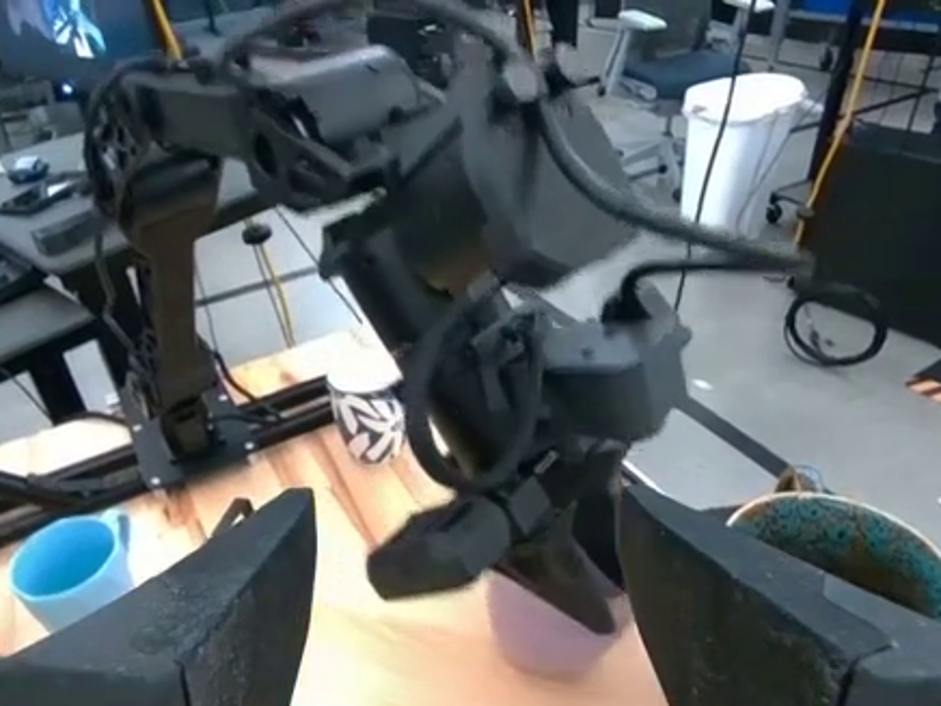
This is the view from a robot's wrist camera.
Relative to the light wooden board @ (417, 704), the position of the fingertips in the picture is higher.
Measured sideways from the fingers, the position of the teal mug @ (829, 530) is 21 centimetres to the right.
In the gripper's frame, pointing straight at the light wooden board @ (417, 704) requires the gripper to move down.
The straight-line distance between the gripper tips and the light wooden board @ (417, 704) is 34 centimetres.
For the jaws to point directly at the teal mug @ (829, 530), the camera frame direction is down.
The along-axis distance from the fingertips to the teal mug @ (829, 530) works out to 21 centimetres.
